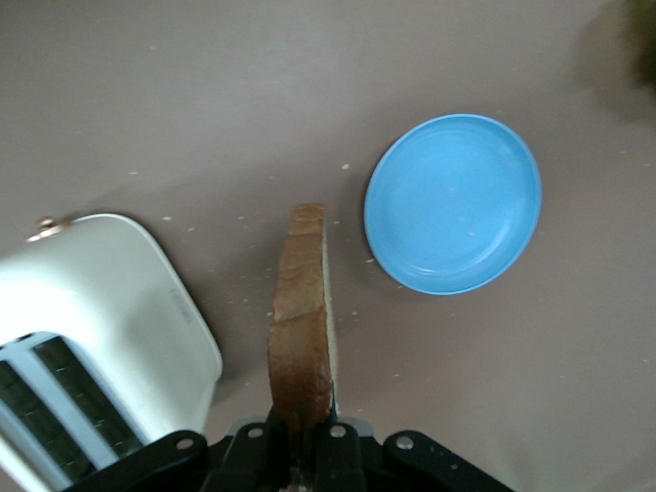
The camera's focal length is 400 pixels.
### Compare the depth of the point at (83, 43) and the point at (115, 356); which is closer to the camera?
the point at (115, 356)

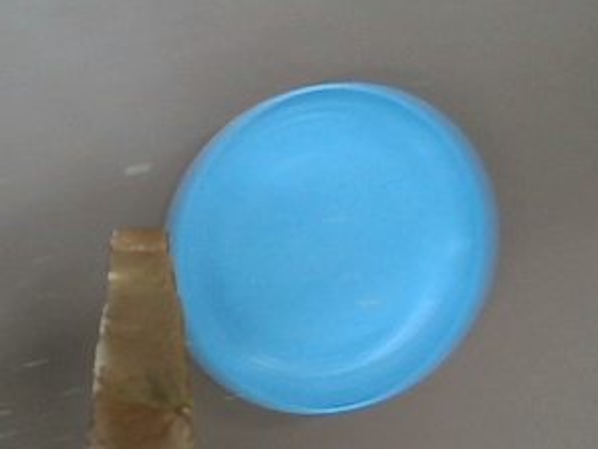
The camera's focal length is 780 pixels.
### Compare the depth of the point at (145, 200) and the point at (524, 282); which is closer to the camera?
the point at (145, 200)

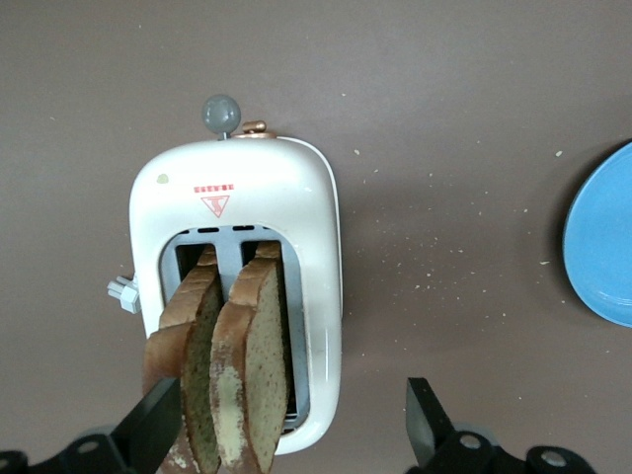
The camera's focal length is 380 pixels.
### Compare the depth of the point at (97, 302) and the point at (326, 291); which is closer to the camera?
the point at (326, 291)

